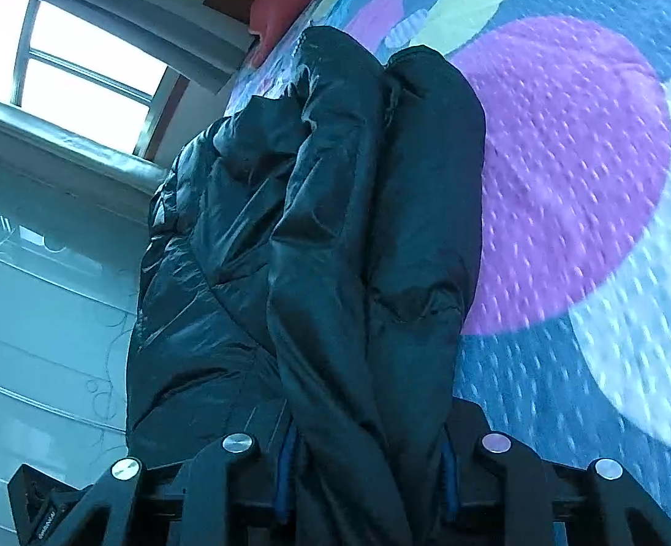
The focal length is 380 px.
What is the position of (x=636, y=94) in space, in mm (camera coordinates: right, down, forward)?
(112, -70, 96)

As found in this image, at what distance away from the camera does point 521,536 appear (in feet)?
0.144

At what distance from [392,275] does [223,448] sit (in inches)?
2.66

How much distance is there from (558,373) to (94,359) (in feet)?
7.277

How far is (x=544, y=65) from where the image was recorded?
0.140 m

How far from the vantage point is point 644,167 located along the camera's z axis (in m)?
0.091

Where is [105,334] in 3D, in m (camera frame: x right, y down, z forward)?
(-1.330, 0.342, 1.857)

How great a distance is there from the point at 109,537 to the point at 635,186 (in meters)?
0.165

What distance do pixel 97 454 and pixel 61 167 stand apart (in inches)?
65.91

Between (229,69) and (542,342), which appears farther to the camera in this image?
(229,69)

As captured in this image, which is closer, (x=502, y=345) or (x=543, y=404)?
(x=543, y=404)

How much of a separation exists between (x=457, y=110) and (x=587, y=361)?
0.371 ft

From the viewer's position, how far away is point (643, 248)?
0.085 metres

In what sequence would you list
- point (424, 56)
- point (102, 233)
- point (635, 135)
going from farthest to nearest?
point (102, 233)
point (424, 56)
point (635, 135)

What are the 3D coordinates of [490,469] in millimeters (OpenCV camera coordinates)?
(31, 40, 64)

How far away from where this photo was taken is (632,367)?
0.079 metres

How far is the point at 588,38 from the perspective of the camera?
0.394ft

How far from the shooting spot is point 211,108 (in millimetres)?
1771

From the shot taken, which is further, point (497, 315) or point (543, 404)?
point (497, 315)

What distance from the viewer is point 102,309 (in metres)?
1.913

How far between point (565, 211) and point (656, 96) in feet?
0.203

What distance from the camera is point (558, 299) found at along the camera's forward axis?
11.0 centimetres

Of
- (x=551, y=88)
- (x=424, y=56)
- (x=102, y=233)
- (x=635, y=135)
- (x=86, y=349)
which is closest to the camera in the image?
(x=635, y=135)
